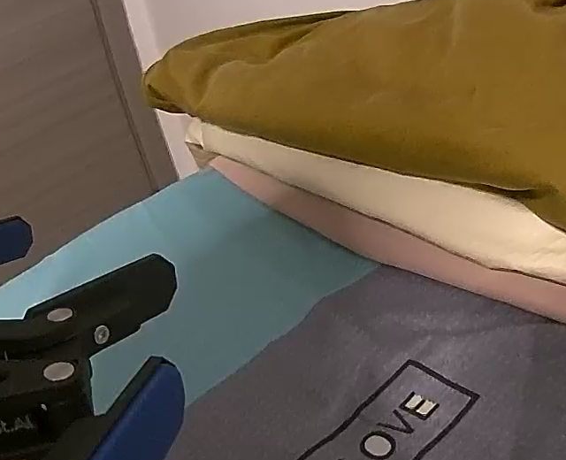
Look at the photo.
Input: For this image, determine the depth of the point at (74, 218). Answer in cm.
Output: 137.4 centimeters.
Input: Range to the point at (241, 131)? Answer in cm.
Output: 39.2 centimeters.
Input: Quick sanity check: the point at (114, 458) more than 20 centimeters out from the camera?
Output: No.
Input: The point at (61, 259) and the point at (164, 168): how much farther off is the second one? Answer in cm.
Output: 107.2 centimeters.
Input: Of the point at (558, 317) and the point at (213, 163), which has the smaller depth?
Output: The point at (558, 317).
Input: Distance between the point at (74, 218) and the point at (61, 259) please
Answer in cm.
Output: 104.0 centimeters.
